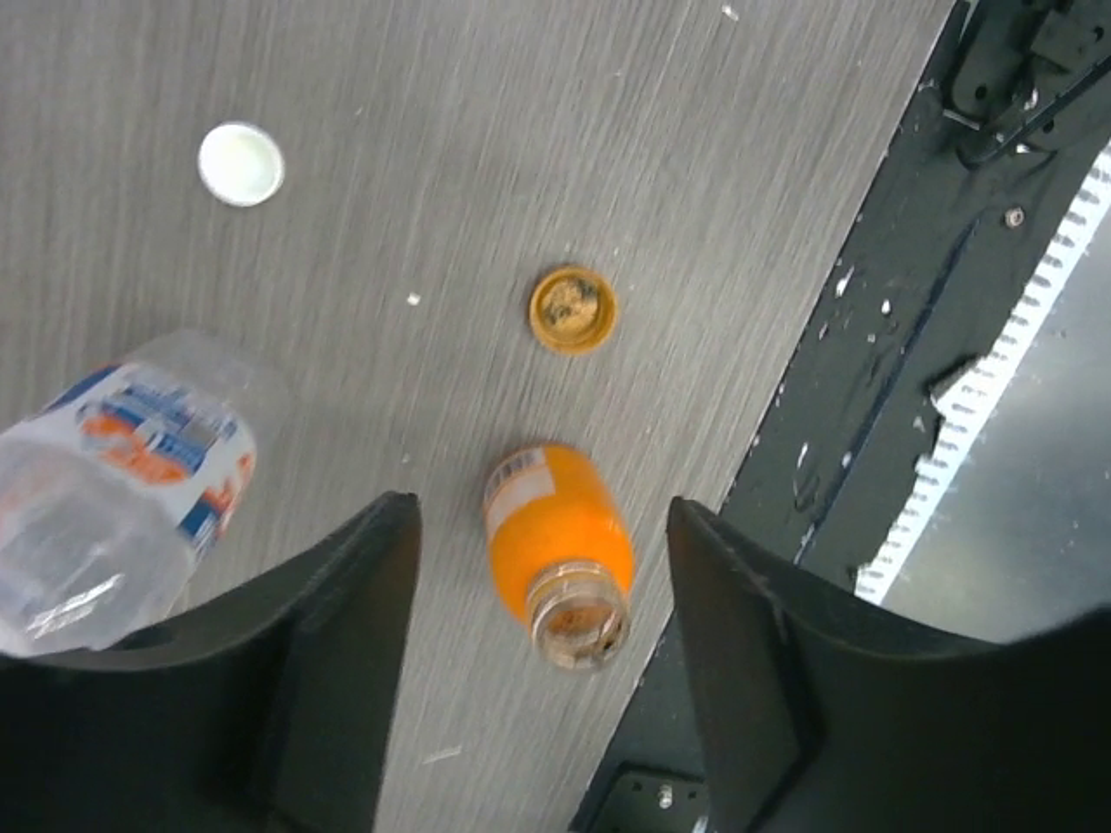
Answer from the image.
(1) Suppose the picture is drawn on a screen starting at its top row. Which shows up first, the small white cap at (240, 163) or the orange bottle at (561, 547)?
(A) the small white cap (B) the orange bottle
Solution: A
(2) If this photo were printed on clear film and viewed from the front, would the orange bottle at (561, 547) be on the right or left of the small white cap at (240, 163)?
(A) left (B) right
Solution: B
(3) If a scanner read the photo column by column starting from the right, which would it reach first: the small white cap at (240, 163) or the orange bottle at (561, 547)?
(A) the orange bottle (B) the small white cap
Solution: A
